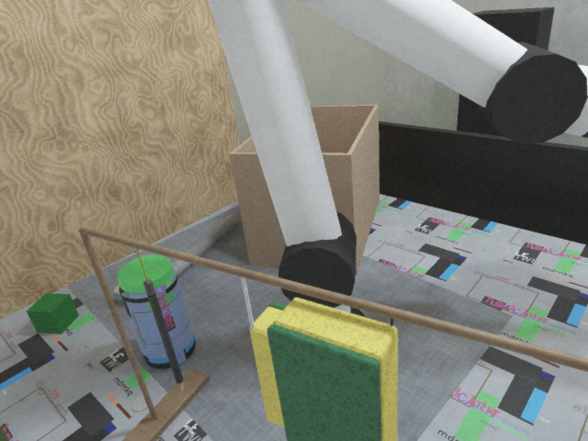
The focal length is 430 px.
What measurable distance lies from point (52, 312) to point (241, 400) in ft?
1.13

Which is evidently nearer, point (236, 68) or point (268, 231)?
point (236, 68)

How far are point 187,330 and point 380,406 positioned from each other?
40.0 cm

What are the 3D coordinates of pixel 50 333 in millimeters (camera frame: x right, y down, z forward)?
(-387, 179, 691)

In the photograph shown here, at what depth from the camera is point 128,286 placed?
1.736 feet

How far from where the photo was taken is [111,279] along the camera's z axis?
2.658 feet

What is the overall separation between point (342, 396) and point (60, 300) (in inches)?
23.23

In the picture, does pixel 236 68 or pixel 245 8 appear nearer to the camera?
pixel 245 8

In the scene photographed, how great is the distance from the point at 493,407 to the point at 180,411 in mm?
371

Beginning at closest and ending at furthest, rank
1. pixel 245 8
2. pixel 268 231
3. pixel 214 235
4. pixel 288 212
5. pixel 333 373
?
pixel 333 373 < pixel 245 8 < pixel 288 212 < pixel 268 231 < pixel 214 235

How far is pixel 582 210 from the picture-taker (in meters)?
0.83

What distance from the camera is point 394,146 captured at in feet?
3.49

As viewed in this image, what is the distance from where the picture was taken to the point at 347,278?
486 millimetres

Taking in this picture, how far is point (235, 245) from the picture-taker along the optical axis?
873 mm

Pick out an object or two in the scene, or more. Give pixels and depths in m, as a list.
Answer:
- jar (168, 305): 0.553 m
- pen (163, 333): 0.402 m
- cube (52, 313): 0.669 m

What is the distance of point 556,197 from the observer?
2.799 feet

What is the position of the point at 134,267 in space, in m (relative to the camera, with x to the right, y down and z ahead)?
(-0.206, 0.061, 0.559)

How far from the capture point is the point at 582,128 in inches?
17.27
